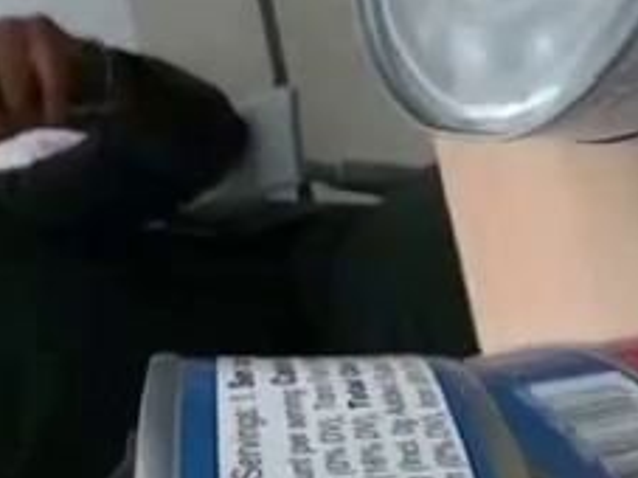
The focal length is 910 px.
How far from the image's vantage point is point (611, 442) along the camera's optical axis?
0.367ft

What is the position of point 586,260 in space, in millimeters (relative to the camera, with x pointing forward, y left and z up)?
(270, -75, -7)

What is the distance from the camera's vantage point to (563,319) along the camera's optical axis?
0.28m

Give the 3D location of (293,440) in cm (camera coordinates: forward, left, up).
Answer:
(8.7, 0.3, -1.9)

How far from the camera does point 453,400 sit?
0.310 feet

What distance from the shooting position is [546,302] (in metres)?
0.28

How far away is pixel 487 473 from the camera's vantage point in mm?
85

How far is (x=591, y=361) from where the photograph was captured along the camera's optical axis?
0.13 m

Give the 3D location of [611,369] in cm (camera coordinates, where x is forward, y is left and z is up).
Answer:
(12.6, -3.9, -1.8)

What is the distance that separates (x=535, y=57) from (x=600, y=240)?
0.393 ft

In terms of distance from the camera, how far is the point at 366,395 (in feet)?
0.31

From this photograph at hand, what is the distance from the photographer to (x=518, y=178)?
11.55 inches

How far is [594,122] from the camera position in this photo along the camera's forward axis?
6.40 inches

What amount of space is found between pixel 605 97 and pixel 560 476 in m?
0.07
